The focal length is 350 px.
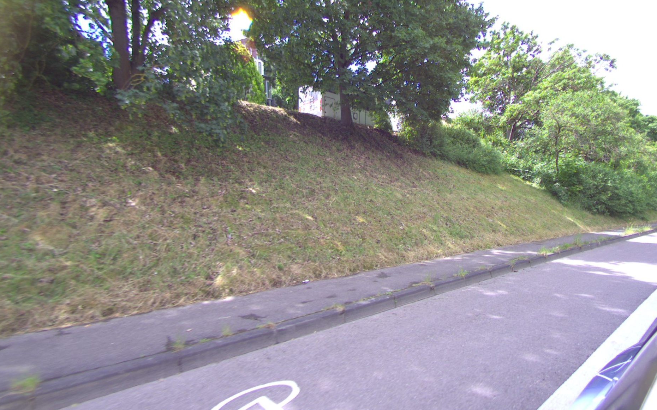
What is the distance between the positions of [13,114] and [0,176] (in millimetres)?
2591

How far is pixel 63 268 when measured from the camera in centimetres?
440

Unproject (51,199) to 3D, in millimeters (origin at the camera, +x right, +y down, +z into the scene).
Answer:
(-4524, -83, 5699)

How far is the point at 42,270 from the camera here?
426 cm

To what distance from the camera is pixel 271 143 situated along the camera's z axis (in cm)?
1190

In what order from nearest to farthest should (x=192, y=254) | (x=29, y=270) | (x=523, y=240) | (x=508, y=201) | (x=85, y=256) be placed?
(x=29, y=270)
(x=85, y=256)
(x=192, y=254)
(x=523, y=240)
(x=508, y=201)

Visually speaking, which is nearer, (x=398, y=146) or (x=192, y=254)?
(x=192, y=254)

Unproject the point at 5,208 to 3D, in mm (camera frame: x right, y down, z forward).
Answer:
(-4834, 52, 5207)

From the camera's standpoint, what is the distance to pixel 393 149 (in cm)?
1760

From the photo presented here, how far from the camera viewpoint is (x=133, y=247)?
5.15 m

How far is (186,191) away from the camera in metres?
7.35

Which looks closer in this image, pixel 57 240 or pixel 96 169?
pixel 57 240

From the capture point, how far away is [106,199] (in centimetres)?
620

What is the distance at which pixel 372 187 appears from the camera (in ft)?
37.4

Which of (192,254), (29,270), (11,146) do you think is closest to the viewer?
(29,270)

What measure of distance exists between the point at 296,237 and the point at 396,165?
8925 millimetres

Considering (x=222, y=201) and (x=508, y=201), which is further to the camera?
(x=508, y=201)

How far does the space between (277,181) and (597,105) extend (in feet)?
71.0

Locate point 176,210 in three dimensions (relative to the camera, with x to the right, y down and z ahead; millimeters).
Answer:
(-2846, 106, 6531)

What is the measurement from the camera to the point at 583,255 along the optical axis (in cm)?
978

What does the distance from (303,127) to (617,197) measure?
2100 cm

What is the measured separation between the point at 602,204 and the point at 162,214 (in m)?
23.2

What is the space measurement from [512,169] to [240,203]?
22531 millimetres
